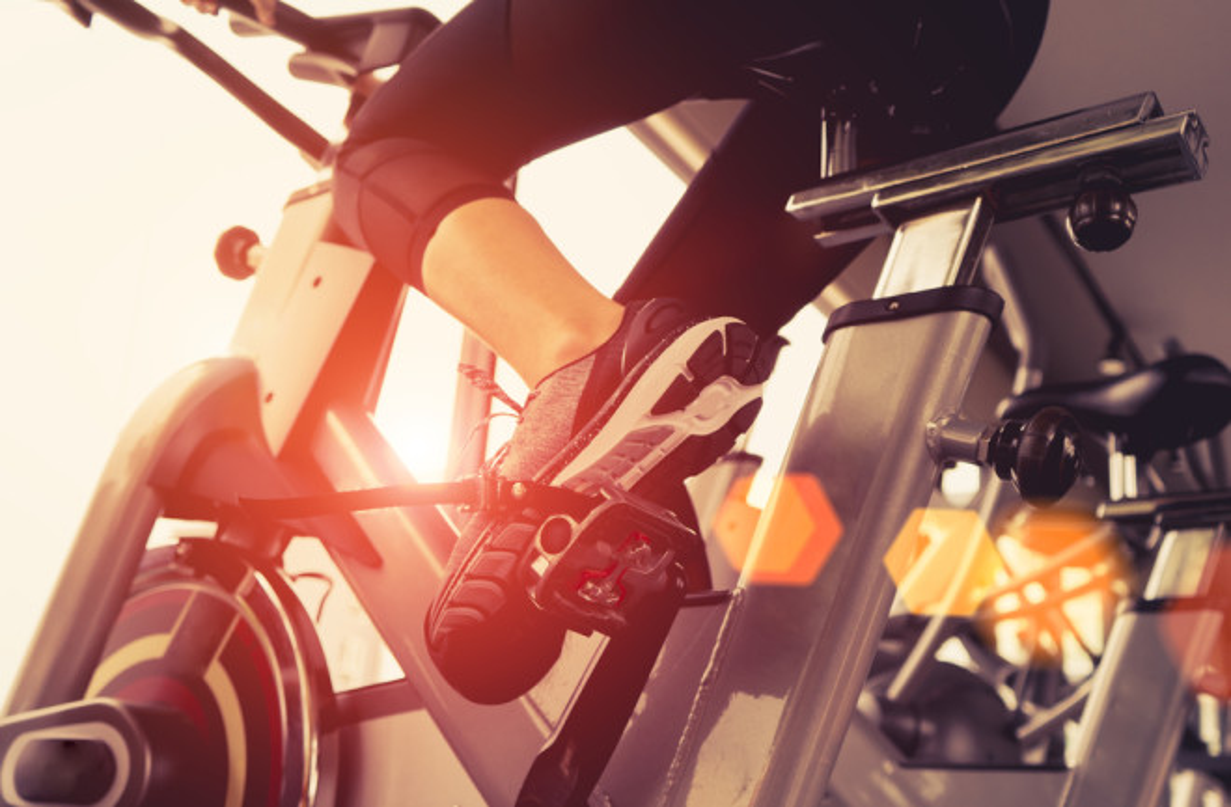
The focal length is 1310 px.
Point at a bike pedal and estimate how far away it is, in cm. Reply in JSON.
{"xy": [607, 561], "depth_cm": 75.6}
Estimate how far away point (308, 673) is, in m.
1.149
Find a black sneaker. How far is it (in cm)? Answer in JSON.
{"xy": [594, 450], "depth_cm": 79.6}
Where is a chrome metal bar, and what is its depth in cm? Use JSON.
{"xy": [1011, 170], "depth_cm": 78.9}
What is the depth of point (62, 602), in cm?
109.1
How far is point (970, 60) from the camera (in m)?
0.870
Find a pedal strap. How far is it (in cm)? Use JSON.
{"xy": [429, 496], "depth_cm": 80.3}
